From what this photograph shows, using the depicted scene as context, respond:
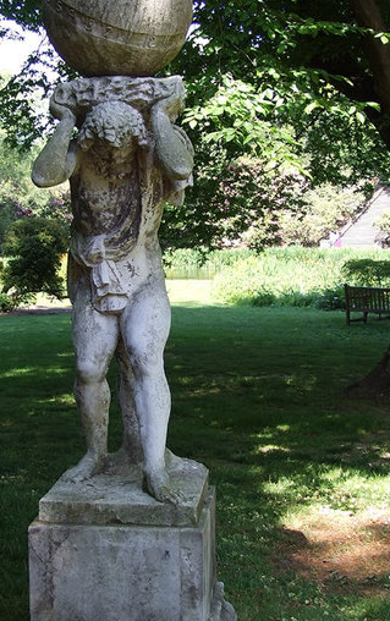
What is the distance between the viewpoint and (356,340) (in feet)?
59.5

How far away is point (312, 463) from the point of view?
324 inches

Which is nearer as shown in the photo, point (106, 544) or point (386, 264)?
point (106, 544)

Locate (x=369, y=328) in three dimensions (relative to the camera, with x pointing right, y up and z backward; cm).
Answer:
(421, -42, -2044)

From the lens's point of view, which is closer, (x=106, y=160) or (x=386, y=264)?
(x=106, y=160)

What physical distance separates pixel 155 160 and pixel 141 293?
2.18 ft

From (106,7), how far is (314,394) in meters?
8.63

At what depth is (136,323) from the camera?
419 centimetres

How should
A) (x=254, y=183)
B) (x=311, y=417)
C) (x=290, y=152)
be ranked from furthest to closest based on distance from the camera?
(x=254, y=183), (x=311, y=417), (x=290, y=152)

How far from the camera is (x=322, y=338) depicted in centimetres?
1856

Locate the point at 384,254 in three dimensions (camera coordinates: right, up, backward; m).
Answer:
(8.01, 2.36, -35.71)

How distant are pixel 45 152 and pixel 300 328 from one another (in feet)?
55.8

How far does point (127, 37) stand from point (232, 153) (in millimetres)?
6875

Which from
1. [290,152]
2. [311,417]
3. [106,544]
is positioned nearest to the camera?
[106,544]

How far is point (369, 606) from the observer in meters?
5.07

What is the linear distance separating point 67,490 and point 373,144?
12.9 meters

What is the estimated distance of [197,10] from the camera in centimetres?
860

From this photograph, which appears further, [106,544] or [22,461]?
[22,461]

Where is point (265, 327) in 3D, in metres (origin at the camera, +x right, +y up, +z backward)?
(1.76, -0.40, -21.01)

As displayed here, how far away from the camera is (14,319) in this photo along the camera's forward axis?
23105 mm

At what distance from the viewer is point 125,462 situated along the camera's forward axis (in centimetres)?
442

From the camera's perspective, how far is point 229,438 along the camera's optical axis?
930 cm

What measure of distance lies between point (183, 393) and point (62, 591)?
8.06m
